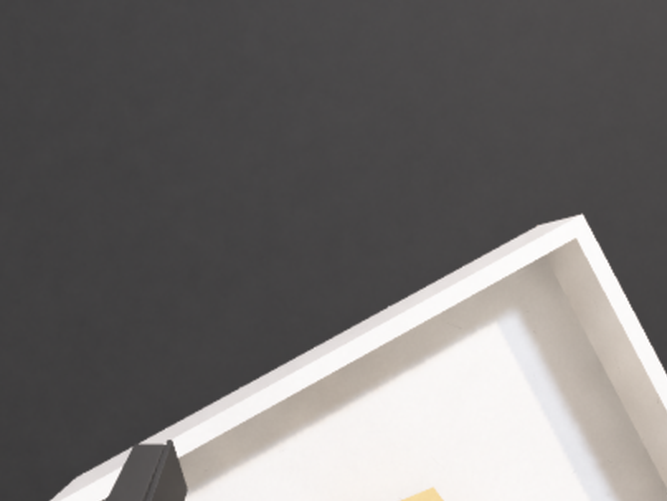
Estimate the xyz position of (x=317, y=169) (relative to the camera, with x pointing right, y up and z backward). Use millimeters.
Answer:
(-4, 21, -148)

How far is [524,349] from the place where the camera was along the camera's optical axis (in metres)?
0.146

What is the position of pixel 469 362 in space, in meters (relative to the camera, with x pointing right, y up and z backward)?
(0.036, -0.029, -0.145)

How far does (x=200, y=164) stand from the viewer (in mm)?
146

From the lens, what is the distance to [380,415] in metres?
0.142

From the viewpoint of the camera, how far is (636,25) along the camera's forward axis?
0.159 meters

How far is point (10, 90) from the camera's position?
0.143 meters

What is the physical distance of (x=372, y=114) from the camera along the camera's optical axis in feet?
0.494

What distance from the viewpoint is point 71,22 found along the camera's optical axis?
14.6cm

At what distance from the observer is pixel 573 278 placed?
0.140 meters
